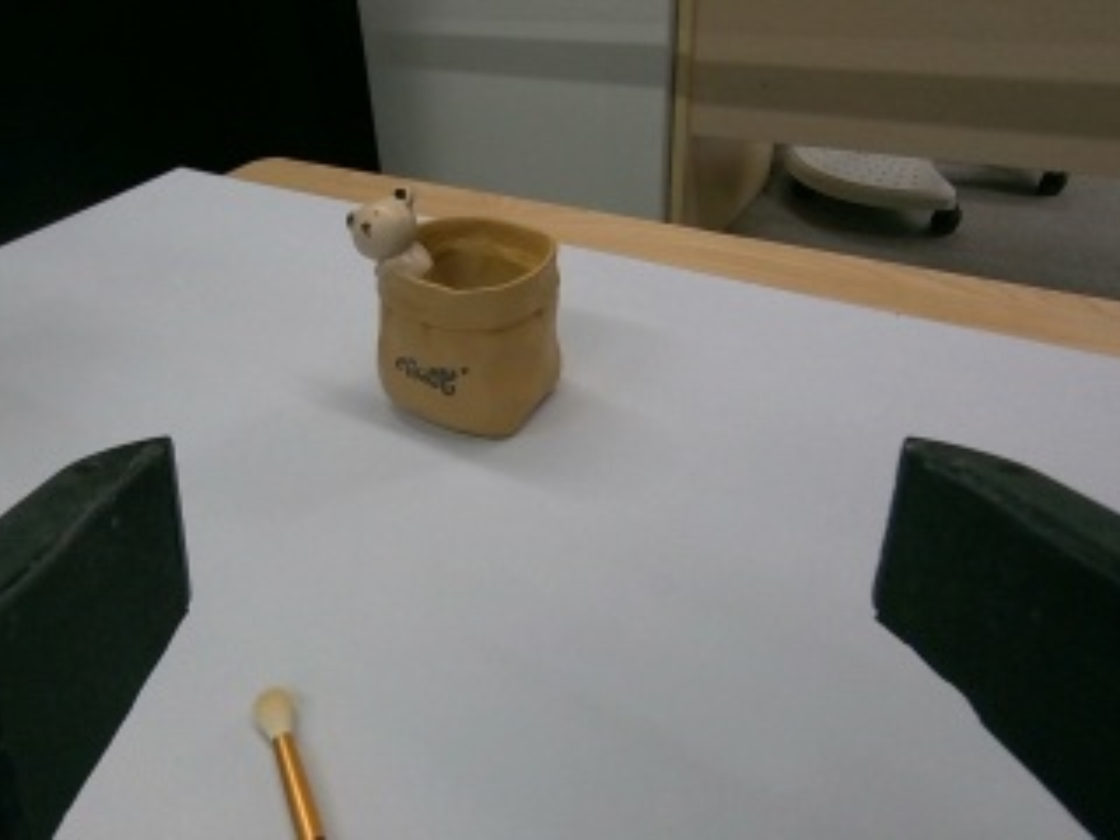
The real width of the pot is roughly 75 mm.
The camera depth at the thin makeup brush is 224 mm.
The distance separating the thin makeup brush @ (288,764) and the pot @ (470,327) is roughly 170 mm.
